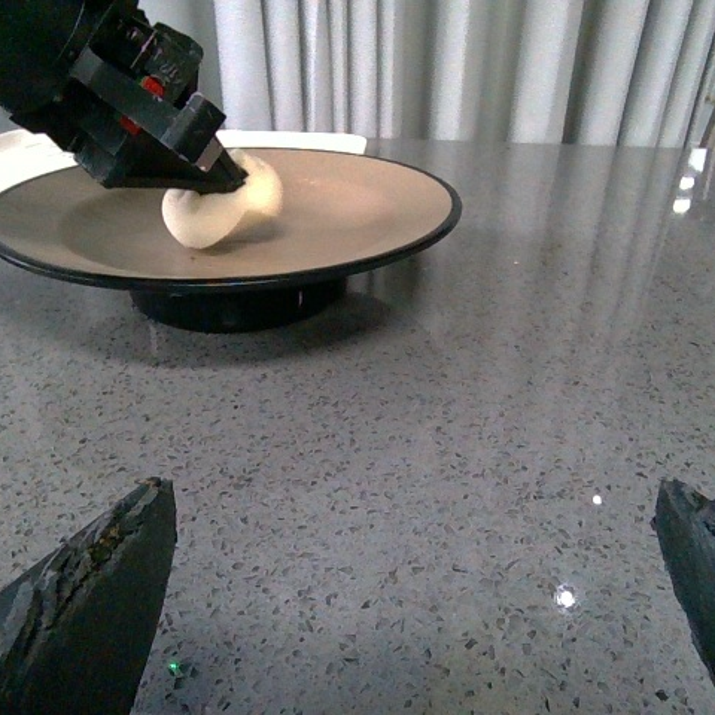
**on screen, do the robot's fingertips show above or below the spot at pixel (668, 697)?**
In the 2D image, the robot's fingertips are above the spot at pixel (668, 697).

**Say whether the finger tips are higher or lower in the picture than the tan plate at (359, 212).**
In the picture, the finger tips appear lower than the tan plate at (359, 212).

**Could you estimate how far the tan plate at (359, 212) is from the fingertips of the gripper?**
Close to 25.6 cm.

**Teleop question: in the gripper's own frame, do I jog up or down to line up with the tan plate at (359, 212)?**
Go down.

